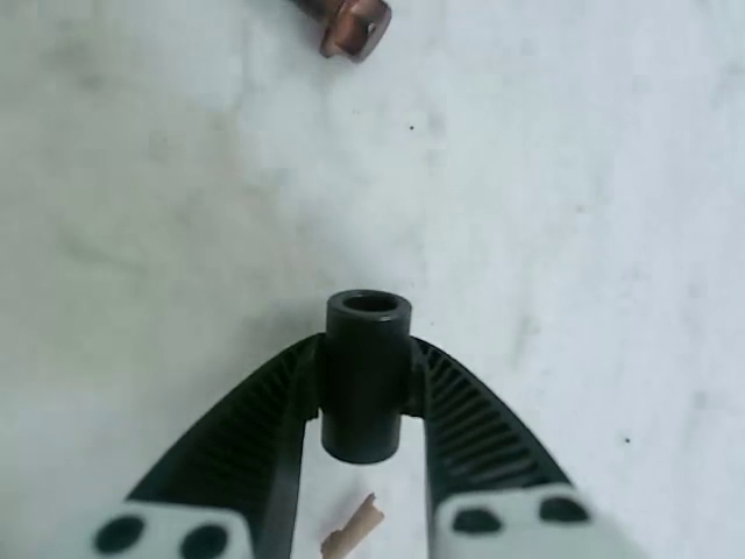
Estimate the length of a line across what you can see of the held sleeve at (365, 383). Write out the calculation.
Real size: about 4.0 cm
Edges: (355, 464), (377, 292)
Apparent size = sqrt((377 - 355)^2 + (464 - 292)^2) = 173 px
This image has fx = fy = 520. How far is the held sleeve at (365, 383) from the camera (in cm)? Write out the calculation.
Depth = focal length * real size / apparent size = 520 * 4.0 / 173 = 12.0 cm
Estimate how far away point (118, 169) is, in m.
0.131
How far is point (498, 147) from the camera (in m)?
0.146
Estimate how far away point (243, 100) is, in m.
0.135
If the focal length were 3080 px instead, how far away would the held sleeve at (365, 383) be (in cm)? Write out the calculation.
Depth = focal length * real size / apparent size = 3080 * 4.0 / 173 = 71.2 cm
